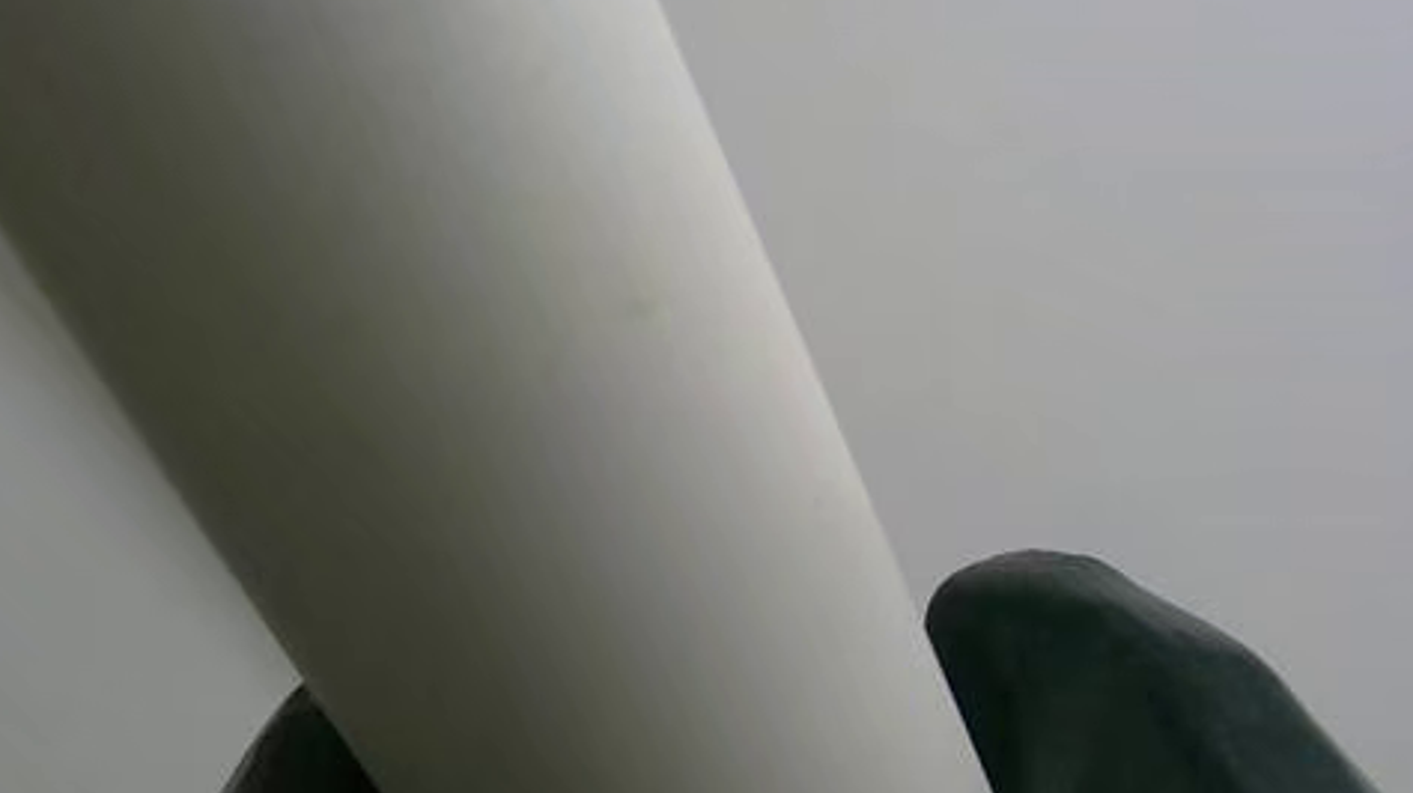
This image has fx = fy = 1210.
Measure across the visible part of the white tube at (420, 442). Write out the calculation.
True size ≈ 3.2 cm
Edges: (235, 567), (747, 222)
Apparent size = √((747 - 235)² + (567 - 222)²) = 617 px
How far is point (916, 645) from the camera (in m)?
0.07
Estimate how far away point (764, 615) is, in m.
0.06
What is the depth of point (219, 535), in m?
0.06
